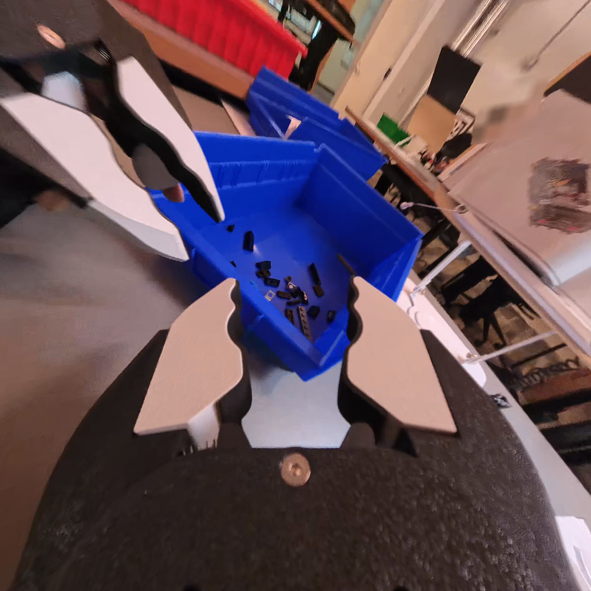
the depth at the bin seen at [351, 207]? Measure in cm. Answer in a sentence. The distance between the lens and the bin seen at [351, 207] is 39.9 centimeters.
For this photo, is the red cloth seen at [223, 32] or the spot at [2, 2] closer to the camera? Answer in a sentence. The nearer to the camera, of the red cloth seen at [223, 32] and the spot at [2, 2], is the spot at [2, 2].
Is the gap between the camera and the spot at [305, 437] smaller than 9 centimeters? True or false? false
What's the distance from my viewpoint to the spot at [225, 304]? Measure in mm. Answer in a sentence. Relative to the camera, the spot at [225, 304] sits at a depth of 104 millimeters.
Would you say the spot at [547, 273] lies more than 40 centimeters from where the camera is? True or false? false
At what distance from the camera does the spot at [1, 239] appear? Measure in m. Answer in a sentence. Measured from the camera, the spot at [1, 239] is 0.178 meters away.
